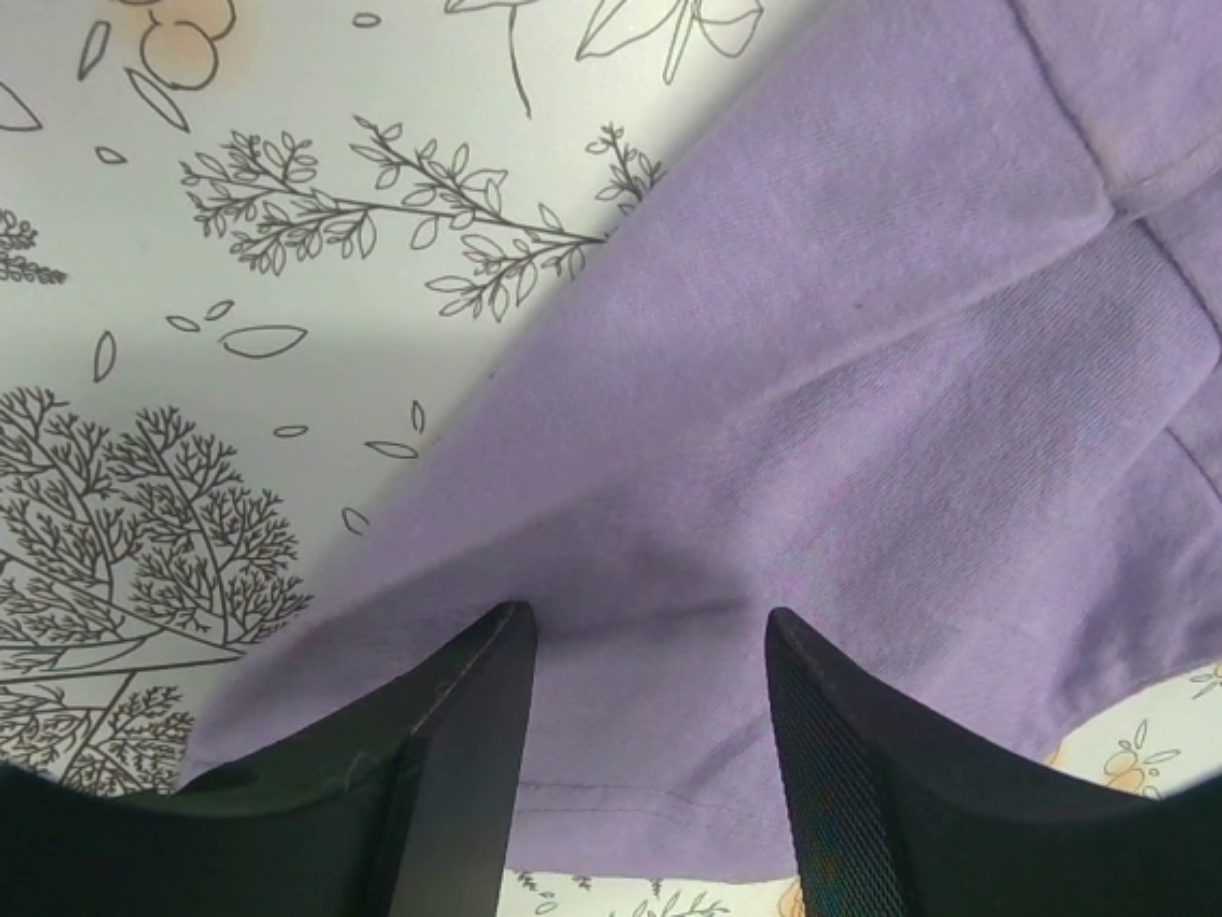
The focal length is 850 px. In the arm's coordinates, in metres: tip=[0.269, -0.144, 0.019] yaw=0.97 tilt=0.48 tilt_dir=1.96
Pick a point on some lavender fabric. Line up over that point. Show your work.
Lavender fabric: at (960, 362)
Spot straight below the gripper: (635, 607)
Gap right in the picture: about 0.055 m
Gap up in the picture: about 0.043 m
Picture right, in the arm's axes = (cos(yaw), sin(yaw)) = (cos(0.97), sin(0.97)) = (0.565, 0.825)
Picture up, in the arm's axes = (-sin(yaw), cos(yaw)) = (-0.825, 0.565)
Move = gap right * picture right + gap up * picture up = 0.055 * (0.565, 0.825) + 0.043 * (-0.825, 0.565) = (-0.004, 0.070) m
Target = tip + move = (0.269, -0.144) + (-0.004, 0.070) = (0.265, -0.074) m
Distance to move = sqrt((-0.004)^2 + 0.070^2) = 0.070 m
Lined up already (within 0.02 m)? 0.070 >= 0.02, so no
